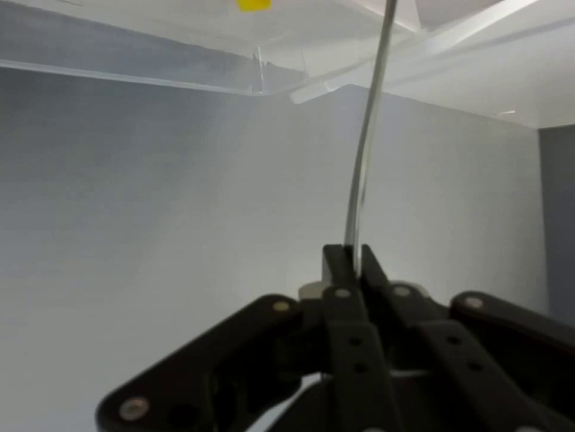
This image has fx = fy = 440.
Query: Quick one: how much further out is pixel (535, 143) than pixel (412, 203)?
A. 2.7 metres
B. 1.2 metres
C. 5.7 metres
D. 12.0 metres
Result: B.
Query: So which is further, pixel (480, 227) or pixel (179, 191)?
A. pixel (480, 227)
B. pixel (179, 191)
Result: A.
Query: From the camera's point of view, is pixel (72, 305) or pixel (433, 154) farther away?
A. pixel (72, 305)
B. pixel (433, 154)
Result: B.
